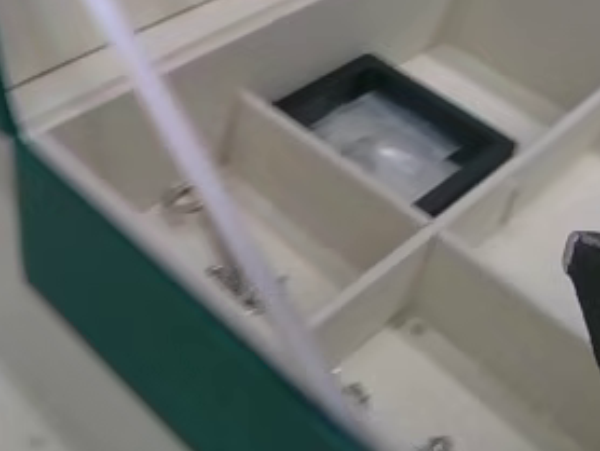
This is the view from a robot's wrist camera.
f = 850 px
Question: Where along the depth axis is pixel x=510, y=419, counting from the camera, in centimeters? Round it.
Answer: It's roughly 25 centimeters from the lens.

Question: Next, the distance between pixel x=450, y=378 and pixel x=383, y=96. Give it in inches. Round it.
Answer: Approximately 5 inches.

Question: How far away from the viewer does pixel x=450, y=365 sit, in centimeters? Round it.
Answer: 25 centimeters.

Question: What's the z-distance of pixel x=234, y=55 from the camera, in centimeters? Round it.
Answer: About 27 centimeters.

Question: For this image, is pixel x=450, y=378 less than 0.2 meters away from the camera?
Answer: Nope.

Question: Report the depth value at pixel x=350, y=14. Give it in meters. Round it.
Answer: Estimated at 0.32 meters.

